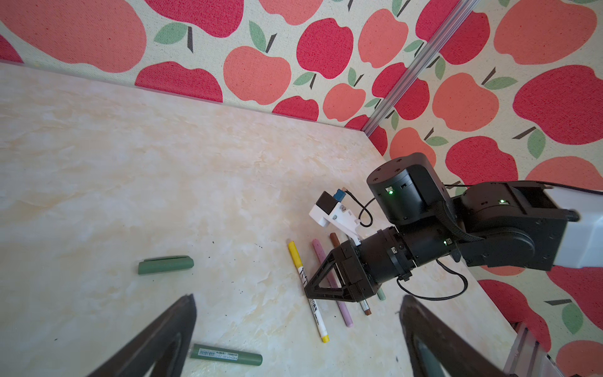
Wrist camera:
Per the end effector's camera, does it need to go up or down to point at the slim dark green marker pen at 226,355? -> down
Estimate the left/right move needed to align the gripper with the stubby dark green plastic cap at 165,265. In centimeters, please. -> left: 15.8 centimetres
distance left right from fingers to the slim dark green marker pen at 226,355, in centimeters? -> left: 7.6 centimetres
